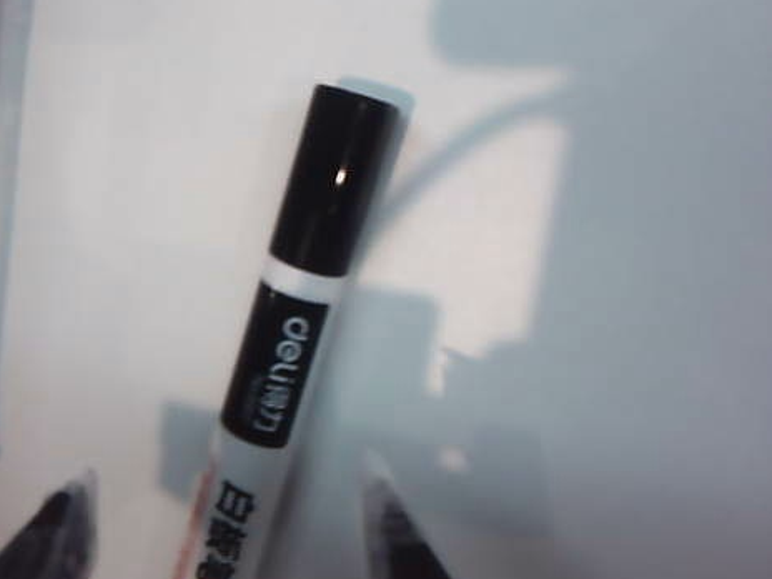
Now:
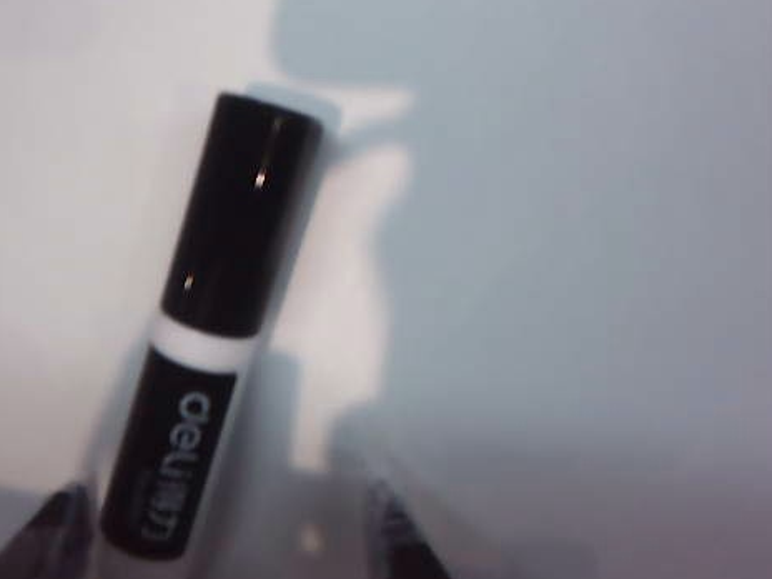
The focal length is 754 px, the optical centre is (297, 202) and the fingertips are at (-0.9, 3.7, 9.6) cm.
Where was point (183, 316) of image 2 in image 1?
[287, 258]
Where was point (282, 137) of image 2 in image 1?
[365, 120]
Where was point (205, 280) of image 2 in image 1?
[304, 231]
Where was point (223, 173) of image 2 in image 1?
[317, 147]
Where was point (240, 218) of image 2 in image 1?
[330, 183]
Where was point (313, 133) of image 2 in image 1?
[390, 118]
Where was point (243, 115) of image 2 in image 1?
[333, 102]
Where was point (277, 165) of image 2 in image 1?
[360, 142]
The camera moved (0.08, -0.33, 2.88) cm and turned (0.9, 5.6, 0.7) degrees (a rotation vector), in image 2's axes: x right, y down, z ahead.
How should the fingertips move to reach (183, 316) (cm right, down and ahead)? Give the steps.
Match in image 1: (287, 258)
Lens distortion: small
With the camera's turn undone = (287, 258) rotated by (-0.9, -5.6, -0.7) degrees = (214, 271)
Shift in y = 271 − 316 = -45 px
Pixels from centre = 271 − 202 = 69 px
Depth = (focal length × move down − pixels from centre × move ahead) ÷ shift = (754 × (-0.33) − 69 × 2.88) ÷ (-45) = (-248.82 − 198.72) ÷ (-45) = -447.54 ÷ (-45) = 9.9 cm
Right of the camera = (x − centre x) × depth ÷ focal length = (183 − 297) × 9.9 ÷ 754 = -1.5 cm
Down from the camera = (y − centre y) × depth ÷ focal length = (316 − 202) × 9.9 ÷ 754 = 1.5 cm
From the fingertips = (right, down, depth) − fingertips = (-1.5, 1.5, 9.9) − (-0.9, 3.7, 9.6) = (-0.6, -2.2, 0.3) cm
Would the fingertips close on that exact spot? maybe
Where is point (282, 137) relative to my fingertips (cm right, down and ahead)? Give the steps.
Match in image 1: (365, 120)
Lens distortion: small
With the camera's turn undone = (365, 120) rotated by (-0.9, -5.6, -0.7) degrees = (290, 132)
Shift in x = 290 − 282 = 8 px, too small to triangulate
Depth by eye ≈ 9.6 cm
Right of the camera = (x − centre x) × depth ÷ focal length = (282 − 297) × 9.6 ÷ 754 = -0.2 cm
Down from the camera = (y − centre y) × depth ÷ focal length = (137 − 202) × 9.6 ÷ 754 = -0.8 cm
From the fingertips = (right, down, depth) − fingertips = (-0.2, -0.8, 9.6) − (-0.9, 3.7, 9.6) = (0.7, -4.5, 0.0) cm
Would the fingertips close on that exact spot? no
